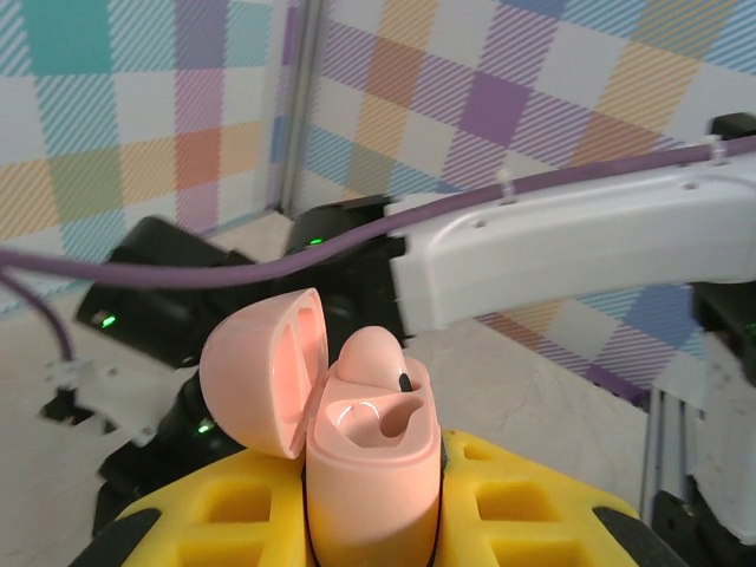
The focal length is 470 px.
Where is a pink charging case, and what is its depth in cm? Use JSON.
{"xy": [369, 436], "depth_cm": 7.4}
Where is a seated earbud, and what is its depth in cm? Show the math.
Position in the image: (371, 357)
Opposite edges: (342, 350), (404, 362)
Apparent size = sqrt((404 - 342)^2 + (362 - 350)^2) = 63 px
Physical size: about 1.2 cm
Depth = focal length * physical size / apparent size = 470 * 1.2 / 63 = 9.0 cm
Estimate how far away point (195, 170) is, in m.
0.72
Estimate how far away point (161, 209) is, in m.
0.70
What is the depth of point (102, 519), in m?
0.27
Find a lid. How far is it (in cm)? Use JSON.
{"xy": [264, 363], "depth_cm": 6.4}
